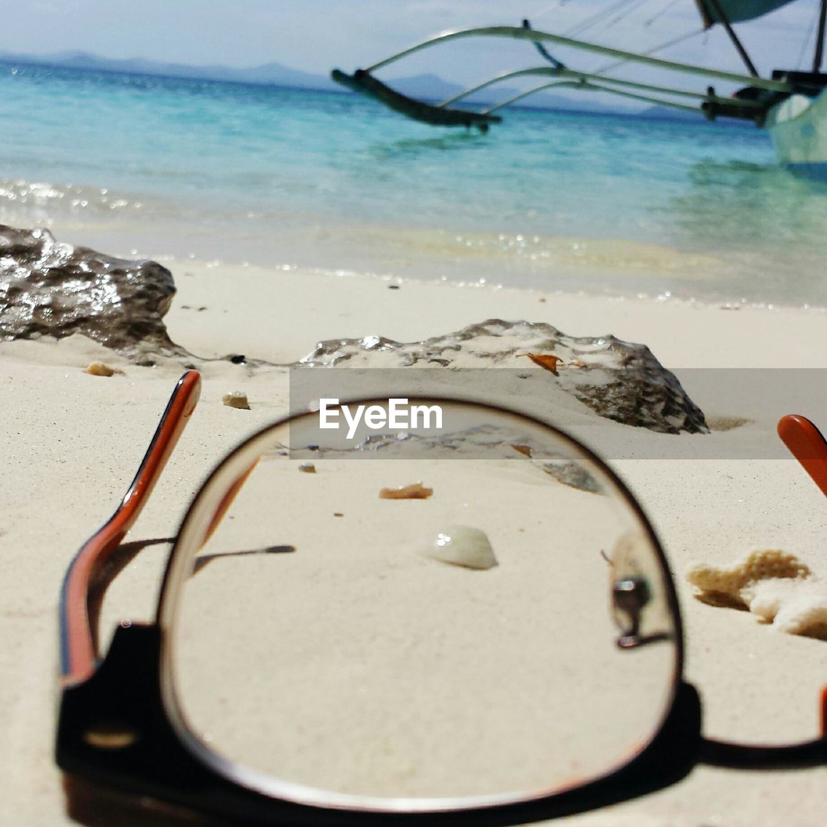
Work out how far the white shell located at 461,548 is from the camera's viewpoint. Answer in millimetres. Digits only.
506

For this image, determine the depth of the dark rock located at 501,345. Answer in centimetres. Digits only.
113.9

